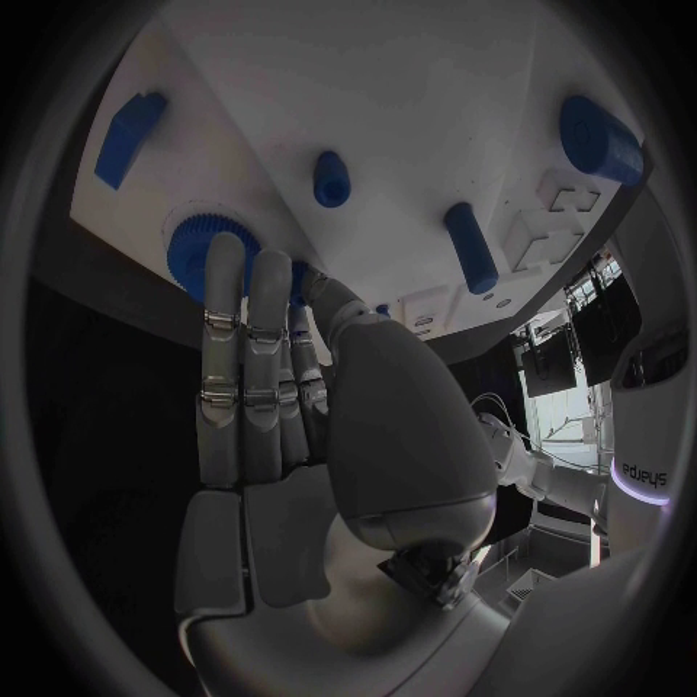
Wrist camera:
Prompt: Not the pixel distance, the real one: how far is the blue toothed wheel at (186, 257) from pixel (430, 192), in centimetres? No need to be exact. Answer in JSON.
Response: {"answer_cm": 13}

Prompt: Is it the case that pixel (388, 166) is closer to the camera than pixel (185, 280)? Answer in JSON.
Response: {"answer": true}

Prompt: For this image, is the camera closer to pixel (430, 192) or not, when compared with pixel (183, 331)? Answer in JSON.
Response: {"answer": true}

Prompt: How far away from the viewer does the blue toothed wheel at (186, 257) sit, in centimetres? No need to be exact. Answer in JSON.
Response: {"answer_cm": 8}

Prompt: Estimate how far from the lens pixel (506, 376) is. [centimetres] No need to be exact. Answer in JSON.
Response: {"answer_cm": 118}

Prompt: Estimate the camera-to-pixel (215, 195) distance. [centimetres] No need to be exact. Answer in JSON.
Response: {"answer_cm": 7}

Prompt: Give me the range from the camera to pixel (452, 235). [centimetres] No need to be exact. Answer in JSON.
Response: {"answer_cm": 9}

